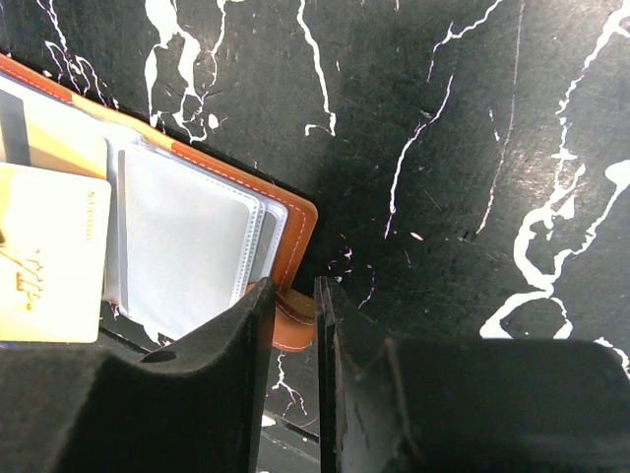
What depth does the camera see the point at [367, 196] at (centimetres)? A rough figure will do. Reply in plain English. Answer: The estimated depth of the point at [367, 196] from the camera is 13 centimetres.
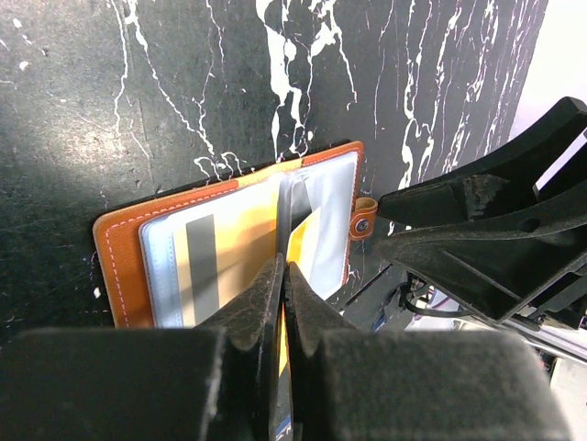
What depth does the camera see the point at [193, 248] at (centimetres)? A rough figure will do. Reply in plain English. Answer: The estimated depth of the point at [193, 248] from the camera is 14 centimetres.
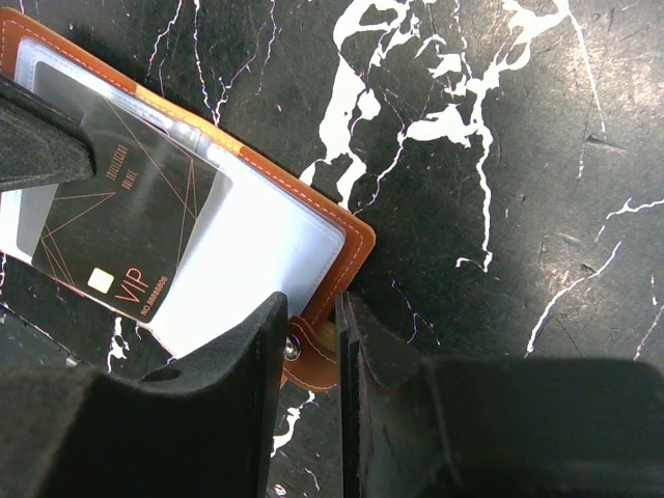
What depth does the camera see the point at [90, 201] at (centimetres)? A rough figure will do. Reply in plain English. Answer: The estimated depth of the point at [90, 201] from the camera is 15 centimetres.
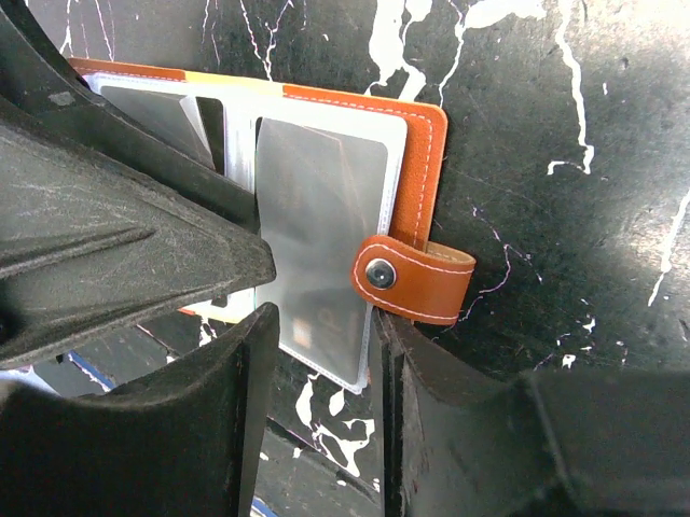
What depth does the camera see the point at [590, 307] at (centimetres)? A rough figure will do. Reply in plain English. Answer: The estimated depth of the point at [590, 307] from the camera is 12 centimetres.
